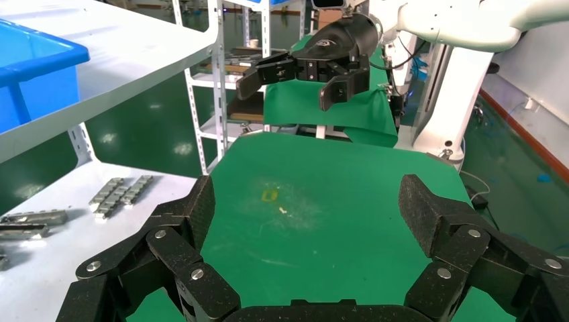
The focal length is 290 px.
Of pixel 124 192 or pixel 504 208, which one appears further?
pixel 504 208

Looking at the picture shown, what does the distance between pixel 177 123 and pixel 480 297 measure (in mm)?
2779

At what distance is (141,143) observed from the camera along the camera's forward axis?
97.61 inches

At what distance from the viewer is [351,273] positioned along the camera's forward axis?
0.483 m

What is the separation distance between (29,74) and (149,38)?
38.6 cm

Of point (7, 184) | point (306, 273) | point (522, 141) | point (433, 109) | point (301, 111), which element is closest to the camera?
point (306, 273)

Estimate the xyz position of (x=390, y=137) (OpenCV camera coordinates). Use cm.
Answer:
(51.0, -13.4, 141.2)

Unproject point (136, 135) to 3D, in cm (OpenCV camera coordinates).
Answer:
(-131.9, -26.2, 257.4)

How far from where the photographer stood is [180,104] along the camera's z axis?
319.7 cm

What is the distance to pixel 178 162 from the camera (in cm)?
227.2

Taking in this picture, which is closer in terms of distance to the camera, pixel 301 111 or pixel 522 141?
pixel 301 111

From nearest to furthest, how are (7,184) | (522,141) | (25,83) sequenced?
1. (25,83)
2. (7,184)
3. (522,141)

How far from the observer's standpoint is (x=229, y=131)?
189.5 centimetres

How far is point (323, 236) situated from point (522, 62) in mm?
3908

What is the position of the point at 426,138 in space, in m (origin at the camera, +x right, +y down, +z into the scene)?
(0.912, -0.170, 1.883)

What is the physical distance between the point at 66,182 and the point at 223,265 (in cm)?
66.3

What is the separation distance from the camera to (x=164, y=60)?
1.623 ft

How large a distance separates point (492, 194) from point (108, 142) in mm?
3099

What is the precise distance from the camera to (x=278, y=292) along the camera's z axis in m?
0.447

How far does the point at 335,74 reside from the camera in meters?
0.336

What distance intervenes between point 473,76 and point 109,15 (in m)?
1.743

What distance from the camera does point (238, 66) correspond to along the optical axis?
180.1cm

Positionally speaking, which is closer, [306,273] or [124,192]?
[306,273]
